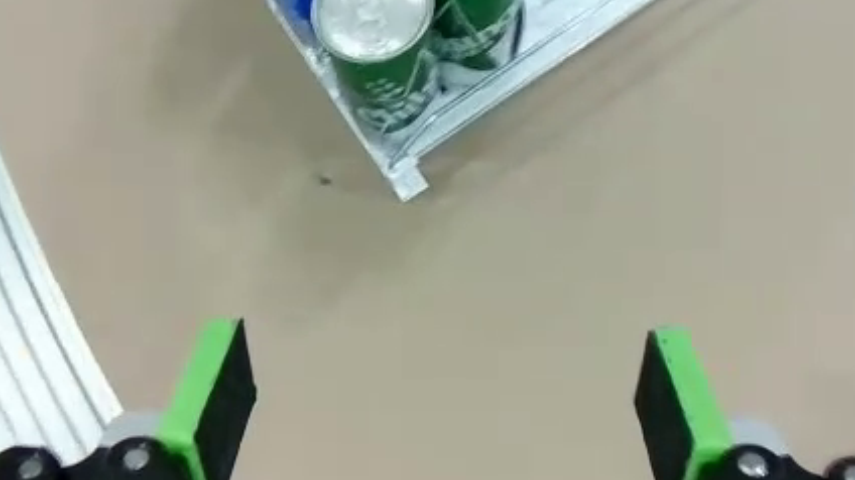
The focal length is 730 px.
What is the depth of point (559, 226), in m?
0.419
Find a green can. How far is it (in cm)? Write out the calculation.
Position in the image: (374, 5)
Endpoints: (322, 45), (427, 39)
Size in pixels = sqrt((427 - 322)^2 + (45 - 39)^2) = 105 px
Physical size: about 4.5 cm
Distance from the camera = focal length * physical size / size in pixels = 730 * 4.5 / 105 = 31.3 cm
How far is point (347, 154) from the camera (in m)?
0.437
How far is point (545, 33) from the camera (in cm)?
44.5
